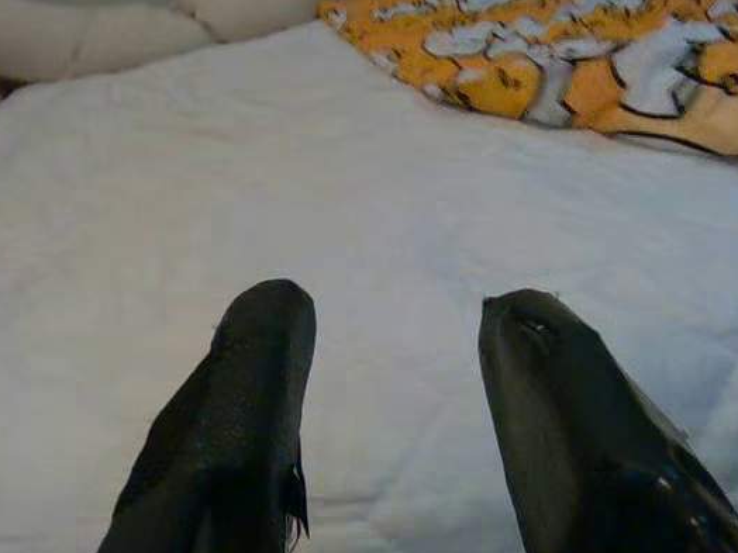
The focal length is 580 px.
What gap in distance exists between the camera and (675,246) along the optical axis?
0.446m

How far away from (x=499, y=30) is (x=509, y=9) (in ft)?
0.542

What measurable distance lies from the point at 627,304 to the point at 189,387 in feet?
1.296

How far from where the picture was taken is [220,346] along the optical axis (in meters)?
0.078

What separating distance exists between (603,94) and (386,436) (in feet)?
1.445

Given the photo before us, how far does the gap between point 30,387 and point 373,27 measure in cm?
92.1

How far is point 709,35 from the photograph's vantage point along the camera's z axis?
579 millimetres

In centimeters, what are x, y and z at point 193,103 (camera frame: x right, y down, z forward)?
(-28.3, -27.8, 90.2)

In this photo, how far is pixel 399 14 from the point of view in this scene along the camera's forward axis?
1.140 metres

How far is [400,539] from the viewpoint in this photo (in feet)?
1.138

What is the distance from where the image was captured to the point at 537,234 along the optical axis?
48.1 centimetres

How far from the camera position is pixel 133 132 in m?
0.835

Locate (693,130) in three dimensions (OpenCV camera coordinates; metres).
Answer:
(0.299, -0.135, 0.531)

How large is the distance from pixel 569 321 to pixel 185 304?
0.426 meters

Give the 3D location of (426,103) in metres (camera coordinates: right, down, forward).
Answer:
(0.073, -0.226, 0.745)

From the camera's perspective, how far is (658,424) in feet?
0.222

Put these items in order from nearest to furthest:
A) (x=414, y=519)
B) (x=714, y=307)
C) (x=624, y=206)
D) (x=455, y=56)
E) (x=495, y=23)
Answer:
(x=414, y=519) → (x=714, y=307) → (x=624, y=206) → (x=455, y=56) → (x=495, y=23)

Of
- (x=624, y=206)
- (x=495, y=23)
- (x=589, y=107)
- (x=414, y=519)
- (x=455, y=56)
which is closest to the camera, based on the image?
(x=414, y=519)

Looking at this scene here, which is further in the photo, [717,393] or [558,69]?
[558,69]

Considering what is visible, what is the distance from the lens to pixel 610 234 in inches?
18.46

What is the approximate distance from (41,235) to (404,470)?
480 mm

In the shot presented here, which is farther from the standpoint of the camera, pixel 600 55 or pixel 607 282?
pixel 600 55

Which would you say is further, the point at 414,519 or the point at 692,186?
the point at 692,186
